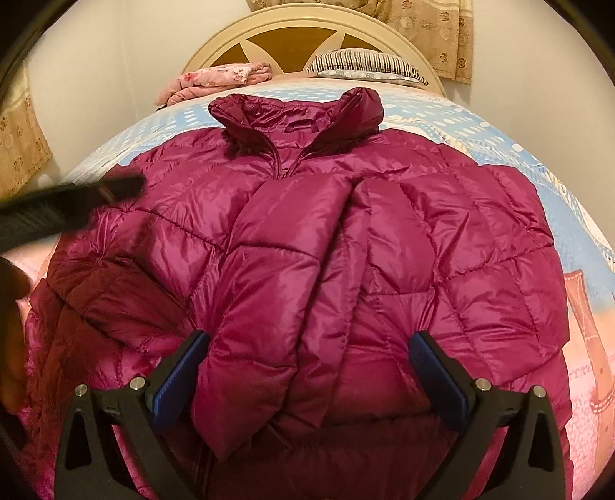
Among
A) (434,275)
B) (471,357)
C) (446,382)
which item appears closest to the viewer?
(446,382)

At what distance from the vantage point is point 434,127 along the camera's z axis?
324mm

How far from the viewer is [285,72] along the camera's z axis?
3.635ft

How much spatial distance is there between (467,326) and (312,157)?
0.595 feet

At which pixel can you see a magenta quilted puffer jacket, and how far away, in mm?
[346, 246], 108 mm

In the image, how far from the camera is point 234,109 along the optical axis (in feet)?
0.613

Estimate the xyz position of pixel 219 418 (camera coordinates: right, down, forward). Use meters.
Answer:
(-0.035, 0.059, 0.072)

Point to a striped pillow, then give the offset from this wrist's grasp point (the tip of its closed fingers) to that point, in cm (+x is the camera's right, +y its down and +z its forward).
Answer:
[368,65], offset (29.4, -103.9, 72.1)

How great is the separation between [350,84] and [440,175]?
844 millimetres

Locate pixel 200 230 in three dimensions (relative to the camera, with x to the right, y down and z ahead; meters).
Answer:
(-0.063, -0.020, 0.125)

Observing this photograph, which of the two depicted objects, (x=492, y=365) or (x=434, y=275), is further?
(x=434, y=275)

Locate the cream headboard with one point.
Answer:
[307,23]

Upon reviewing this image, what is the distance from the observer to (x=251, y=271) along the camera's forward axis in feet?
0.316

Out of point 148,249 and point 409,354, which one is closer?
point 409,354

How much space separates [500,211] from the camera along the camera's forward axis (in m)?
0.130

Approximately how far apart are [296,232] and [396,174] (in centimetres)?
12.5

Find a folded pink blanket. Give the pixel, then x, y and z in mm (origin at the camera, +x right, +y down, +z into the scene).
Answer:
[218, 78], at (-416, -846, 769)

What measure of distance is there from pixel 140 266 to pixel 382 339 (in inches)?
5.51

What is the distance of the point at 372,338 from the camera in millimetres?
99

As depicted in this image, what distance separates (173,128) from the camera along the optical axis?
0.425 metres

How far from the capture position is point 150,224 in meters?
0.128
